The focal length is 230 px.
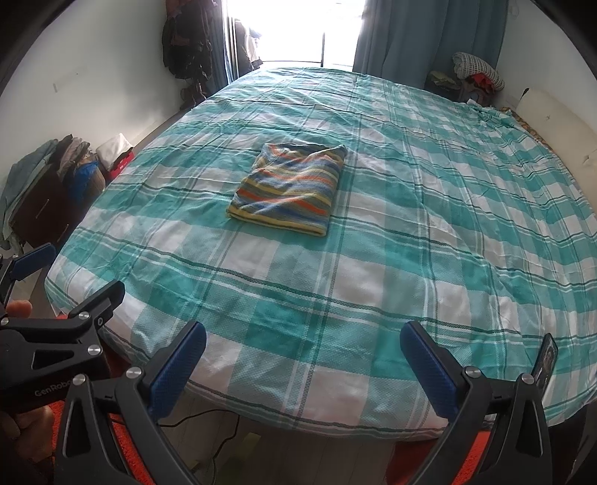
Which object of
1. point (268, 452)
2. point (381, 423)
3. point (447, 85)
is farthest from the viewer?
point (447, 85)

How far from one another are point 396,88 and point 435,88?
36.51 inches

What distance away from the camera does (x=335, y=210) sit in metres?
0.422

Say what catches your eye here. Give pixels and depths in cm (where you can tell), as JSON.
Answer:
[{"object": "phone", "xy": [546, 360]}, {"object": "striped garment", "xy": [291, 188], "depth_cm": 42.3}]

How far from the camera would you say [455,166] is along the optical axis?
57.0cm

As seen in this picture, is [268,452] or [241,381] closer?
[241,381]

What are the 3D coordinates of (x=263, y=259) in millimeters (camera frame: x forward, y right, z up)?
(346, -57, -5)

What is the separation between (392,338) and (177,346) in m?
0.280

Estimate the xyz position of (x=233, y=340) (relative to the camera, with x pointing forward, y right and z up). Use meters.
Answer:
(0.274, -0.087, -0.109)

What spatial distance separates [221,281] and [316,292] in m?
0.140

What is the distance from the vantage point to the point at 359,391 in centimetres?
24.5

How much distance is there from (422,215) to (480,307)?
0.732ft

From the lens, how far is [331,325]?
0.298 m

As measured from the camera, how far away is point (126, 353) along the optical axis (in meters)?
0.273

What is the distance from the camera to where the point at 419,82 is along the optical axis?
4.694 ft

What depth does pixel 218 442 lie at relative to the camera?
20.63 inches

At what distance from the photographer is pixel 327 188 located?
42.3 cm

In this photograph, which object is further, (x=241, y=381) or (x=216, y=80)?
(x=216, y=80)
